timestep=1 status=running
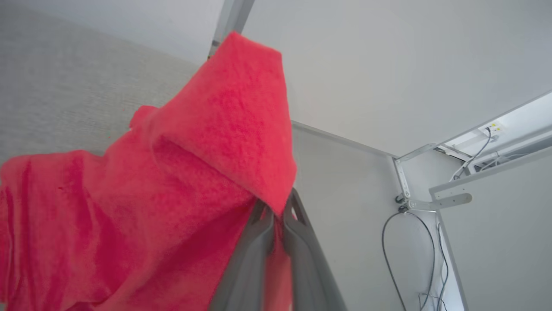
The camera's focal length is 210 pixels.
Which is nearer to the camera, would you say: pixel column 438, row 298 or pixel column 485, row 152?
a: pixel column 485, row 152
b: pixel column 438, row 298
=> b: pixel column 438, row 298
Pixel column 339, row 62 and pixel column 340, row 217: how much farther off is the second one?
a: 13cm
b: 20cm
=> b: 20cm
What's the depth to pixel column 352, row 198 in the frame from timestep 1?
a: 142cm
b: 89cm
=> b: 89cm
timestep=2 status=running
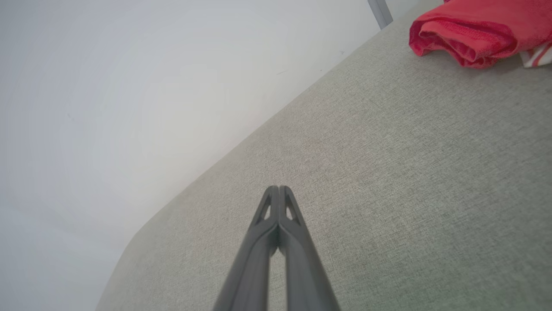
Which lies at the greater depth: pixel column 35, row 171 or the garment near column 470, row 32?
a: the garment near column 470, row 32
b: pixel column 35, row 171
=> b: pixel column 35, row 171
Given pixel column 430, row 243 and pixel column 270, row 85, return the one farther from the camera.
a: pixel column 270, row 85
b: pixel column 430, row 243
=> a: pixel column 270, row 85
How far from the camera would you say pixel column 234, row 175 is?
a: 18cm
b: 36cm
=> b: 36cm
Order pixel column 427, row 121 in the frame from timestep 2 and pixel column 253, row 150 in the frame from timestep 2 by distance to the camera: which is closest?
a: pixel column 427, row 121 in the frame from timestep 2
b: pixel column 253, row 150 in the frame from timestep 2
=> a: pixel column 427, row 121 in the frame from timestep 2
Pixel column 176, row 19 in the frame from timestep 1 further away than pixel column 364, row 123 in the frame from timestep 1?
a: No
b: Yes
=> a: No
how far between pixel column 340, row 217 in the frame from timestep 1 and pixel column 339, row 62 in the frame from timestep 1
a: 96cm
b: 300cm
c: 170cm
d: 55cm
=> d: 55cm
